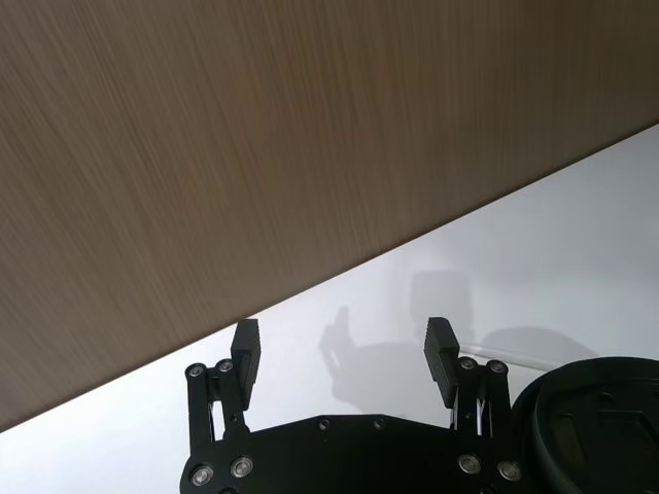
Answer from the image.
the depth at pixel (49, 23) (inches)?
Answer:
The camera is 10.4in from pixel (49, 23).
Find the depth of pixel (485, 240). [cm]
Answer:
Roughly 43.3cm from the viewpoint.
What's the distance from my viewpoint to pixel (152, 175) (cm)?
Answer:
The camera is 32.5cm from pixel (152, 175).
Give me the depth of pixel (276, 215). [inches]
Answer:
Somewhere near 15.2in.
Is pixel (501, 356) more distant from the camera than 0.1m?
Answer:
Yes
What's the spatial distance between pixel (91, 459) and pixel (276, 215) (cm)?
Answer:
approx 24.5cm
